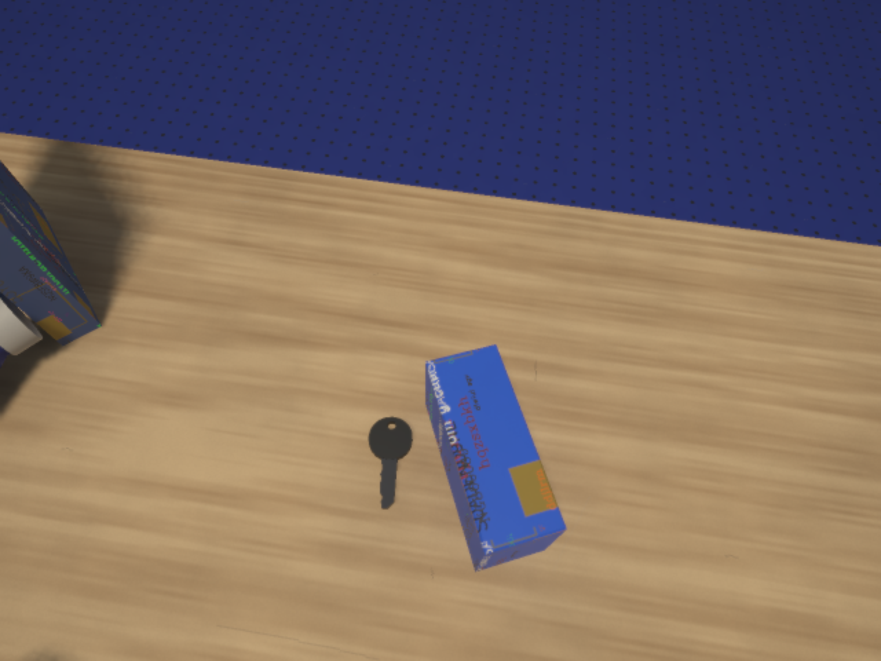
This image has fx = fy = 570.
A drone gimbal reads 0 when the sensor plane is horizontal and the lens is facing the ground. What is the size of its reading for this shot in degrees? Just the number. 30
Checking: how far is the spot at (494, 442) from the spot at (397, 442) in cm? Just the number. 6
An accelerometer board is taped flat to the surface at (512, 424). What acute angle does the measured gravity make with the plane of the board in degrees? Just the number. 90
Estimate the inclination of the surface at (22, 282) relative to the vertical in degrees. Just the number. 0
